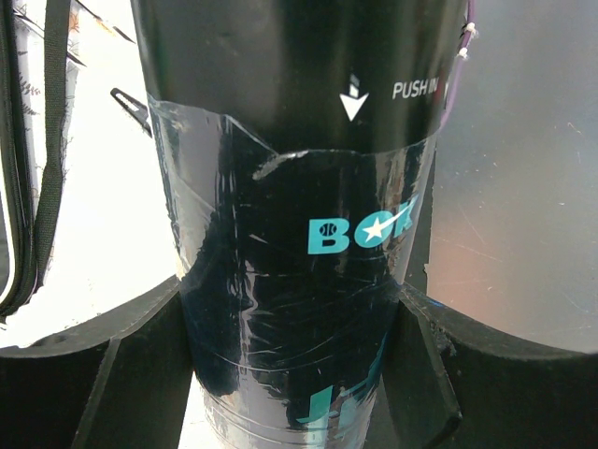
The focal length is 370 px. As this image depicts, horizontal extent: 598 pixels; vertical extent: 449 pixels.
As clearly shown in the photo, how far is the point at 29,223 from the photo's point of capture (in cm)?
31.4

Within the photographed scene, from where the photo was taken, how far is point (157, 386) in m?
0.092

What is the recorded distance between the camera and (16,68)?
1.109ft

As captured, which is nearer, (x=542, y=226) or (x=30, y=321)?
(x=30, y=321)

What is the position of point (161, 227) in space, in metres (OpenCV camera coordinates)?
(-0.122, 0.000, 0.341)

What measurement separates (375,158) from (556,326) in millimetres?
435

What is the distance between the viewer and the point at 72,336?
0.251ft

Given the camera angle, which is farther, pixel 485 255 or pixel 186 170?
pixel 485 255

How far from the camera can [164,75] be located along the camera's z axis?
0.205 feet

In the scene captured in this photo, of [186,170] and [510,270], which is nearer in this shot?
[186,170]

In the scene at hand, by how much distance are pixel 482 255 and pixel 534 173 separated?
0.408ft

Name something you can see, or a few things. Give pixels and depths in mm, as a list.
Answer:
- glossy black shuttlecock tube (290, 234): 68 mm

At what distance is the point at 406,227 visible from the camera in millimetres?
80

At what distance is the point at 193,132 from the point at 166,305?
0.054 m

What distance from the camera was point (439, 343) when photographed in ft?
0.259

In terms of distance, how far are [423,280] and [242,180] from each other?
1.128 feet

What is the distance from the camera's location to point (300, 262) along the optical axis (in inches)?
2.82

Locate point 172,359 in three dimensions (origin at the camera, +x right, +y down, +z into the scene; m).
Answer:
(-0.034, 0.037, 0.103)
